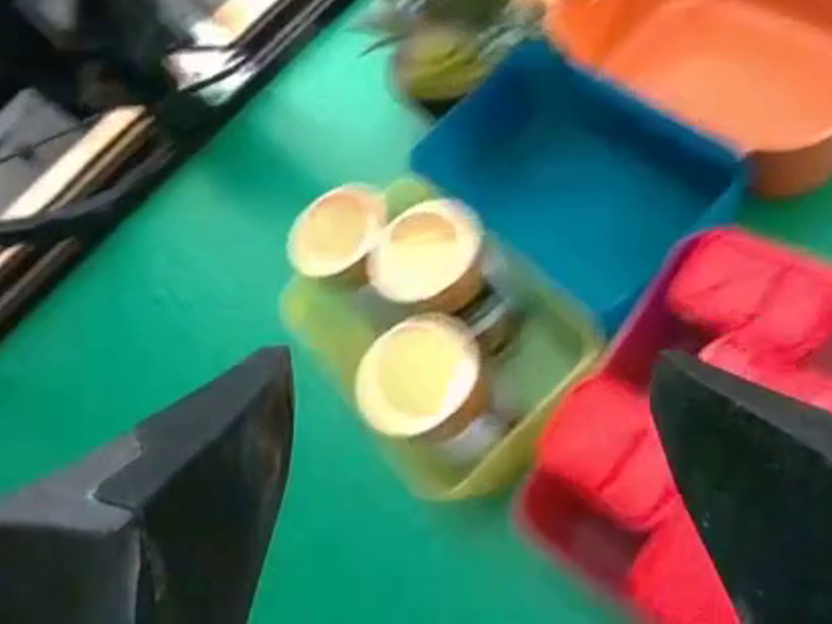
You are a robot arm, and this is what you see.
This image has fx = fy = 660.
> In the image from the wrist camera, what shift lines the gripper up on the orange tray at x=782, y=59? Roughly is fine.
right: 236 millimetres / up: 31 millimetres
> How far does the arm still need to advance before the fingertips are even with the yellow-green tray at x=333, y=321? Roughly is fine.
323 millimetres
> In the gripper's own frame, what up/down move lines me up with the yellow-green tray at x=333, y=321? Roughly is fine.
down: 144 millimetres
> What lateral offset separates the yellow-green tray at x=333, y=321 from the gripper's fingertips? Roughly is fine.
left: 70 millimetres
